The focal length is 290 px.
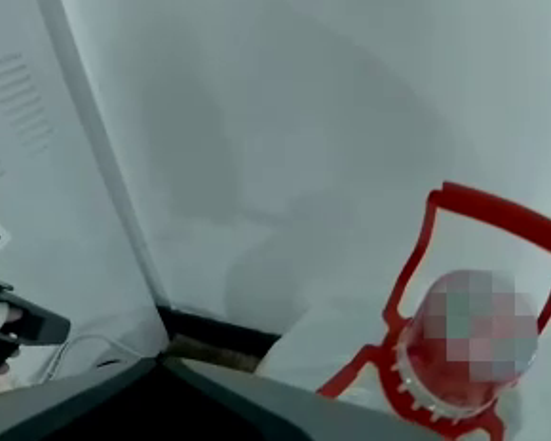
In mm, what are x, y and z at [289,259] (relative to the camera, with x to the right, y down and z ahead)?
(21, 55, 417)

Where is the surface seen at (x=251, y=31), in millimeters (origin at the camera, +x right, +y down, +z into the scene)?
(-12, -178, 250)

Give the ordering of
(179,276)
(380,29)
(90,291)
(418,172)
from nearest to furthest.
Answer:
(380,29)
(418,172)
(90,291)
(179,276)

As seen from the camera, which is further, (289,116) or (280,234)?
(280,234)

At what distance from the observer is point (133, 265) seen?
44.8 cm

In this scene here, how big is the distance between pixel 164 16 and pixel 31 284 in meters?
0.35

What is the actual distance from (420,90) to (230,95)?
18.4 cm

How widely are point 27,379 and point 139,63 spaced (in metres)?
0.45

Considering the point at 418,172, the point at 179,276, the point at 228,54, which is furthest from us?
the point at 179,276

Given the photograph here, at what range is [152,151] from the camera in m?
0.35

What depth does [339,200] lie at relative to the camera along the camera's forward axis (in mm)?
347

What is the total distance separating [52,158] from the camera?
26.7 cm

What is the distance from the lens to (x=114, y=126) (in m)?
0.34

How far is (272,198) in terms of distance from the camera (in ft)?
1.19

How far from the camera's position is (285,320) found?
0.51 meters

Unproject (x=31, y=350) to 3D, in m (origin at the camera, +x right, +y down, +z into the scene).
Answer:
(-0.314, 0.183, 0.270)

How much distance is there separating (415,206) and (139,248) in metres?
0.42

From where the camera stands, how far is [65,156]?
28.5 centimetres

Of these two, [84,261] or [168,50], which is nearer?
[168,50]

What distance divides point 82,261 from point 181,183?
18.3 centimetres

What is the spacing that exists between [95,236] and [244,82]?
0.954 feet

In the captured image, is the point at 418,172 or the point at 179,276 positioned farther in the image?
the point at 179,276

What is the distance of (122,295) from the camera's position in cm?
43.1
